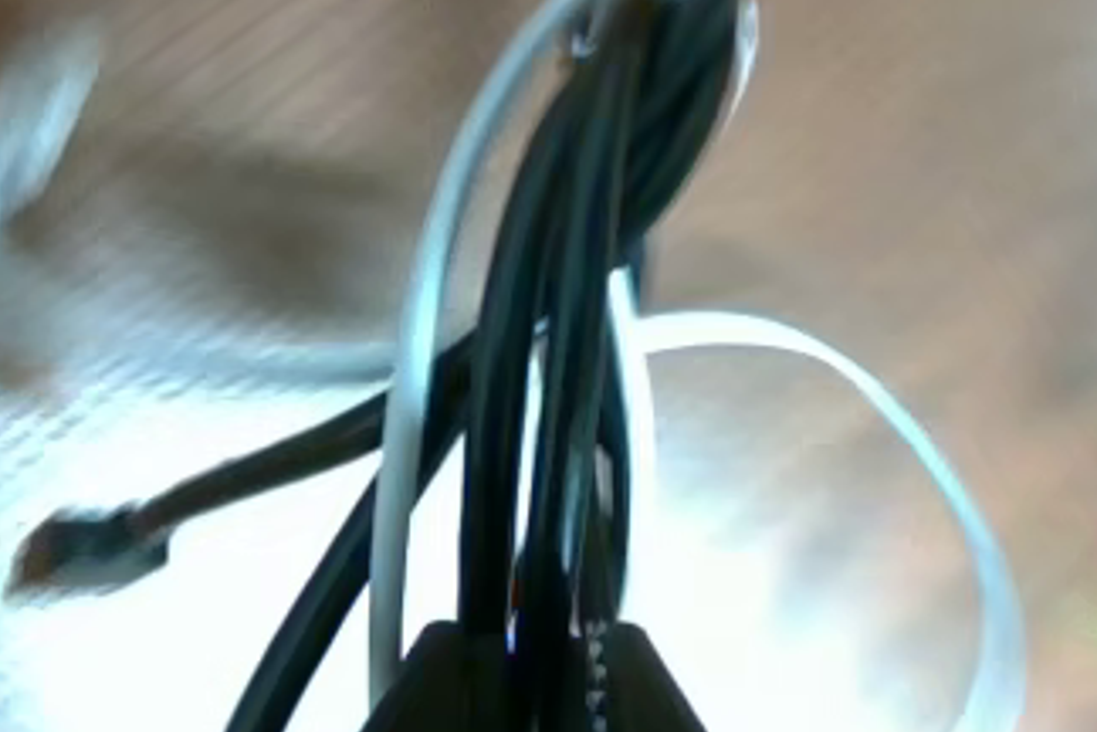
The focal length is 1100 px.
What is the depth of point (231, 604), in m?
0.205
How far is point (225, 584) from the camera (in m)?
0.203
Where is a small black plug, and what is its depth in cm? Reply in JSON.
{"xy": [82, 554], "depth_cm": 19.1}
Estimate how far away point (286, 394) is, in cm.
20.0
